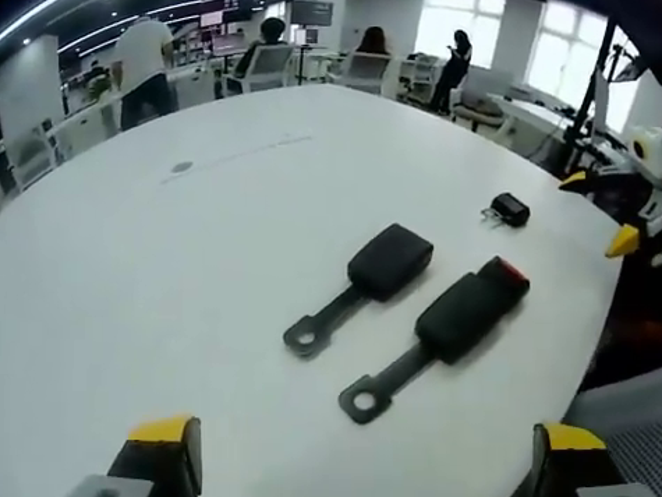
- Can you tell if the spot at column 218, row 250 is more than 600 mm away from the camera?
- no
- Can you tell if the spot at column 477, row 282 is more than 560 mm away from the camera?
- no
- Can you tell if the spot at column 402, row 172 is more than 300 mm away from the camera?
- yes
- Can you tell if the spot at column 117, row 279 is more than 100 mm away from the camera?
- yes
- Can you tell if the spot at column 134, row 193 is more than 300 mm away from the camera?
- yes
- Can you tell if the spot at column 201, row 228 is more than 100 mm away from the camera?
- yes
